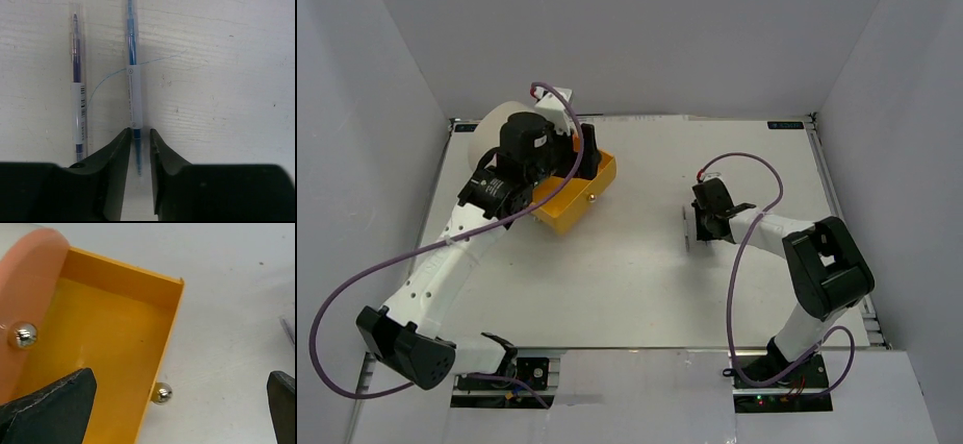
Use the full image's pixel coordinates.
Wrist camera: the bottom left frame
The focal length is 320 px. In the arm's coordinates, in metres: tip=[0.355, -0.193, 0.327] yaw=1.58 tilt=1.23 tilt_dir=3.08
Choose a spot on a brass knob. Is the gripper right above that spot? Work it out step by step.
Brass knob: pixel (162, 394)
Going straight down, the gripper lands at: (148, 426)
Offset right in the image ≈ 0.007 m
Offset up in the image ≈ 0.020 m
Image right, in the arm's axes = (cos(yaw), sin(yaw)) = (cos(1.58), sin(1.58)) = (-0.009, 1.000)
Image up, in the arm's axes = (-sin(yaw), cos(yaw)) = (-1.000, -0.009)
Move = offset right · image right + offset up · image up = 0.007 · (-0.009, 1.000) + 0.020 · (-1.000, -0.009) = (-0.020, 0.007) m
Goal = tip + move = (0.355, -0.193) + (-0.020, 0.007) = (0.335, -0.186) m
Distance to move = √((-0.020)² + 0.007²) = 0.021 m
Lined up (within 0.02 m)? 0.021 ≥ 0.02, so no
